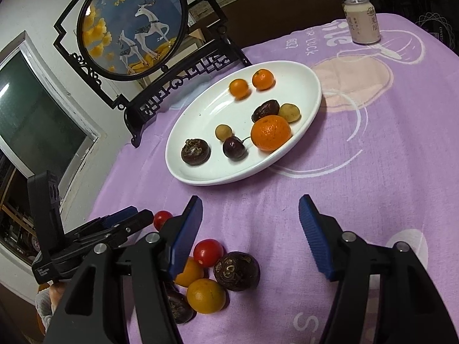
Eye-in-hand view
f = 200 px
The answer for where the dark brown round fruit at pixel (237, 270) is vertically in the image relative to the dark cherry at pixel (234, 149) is down.
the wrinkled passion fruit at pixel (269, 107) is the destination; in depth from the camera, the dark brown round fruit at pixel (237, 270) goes farther
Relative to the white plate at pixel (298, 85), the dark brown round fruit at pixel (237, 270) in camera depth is closer.
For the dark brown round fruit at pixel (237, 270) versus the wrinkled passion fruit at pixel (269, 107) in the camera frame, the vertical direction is down.
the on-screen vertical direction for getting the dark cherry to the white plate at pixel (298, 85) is up
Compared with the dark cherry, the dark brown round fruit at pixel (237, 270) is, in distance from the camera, closer.
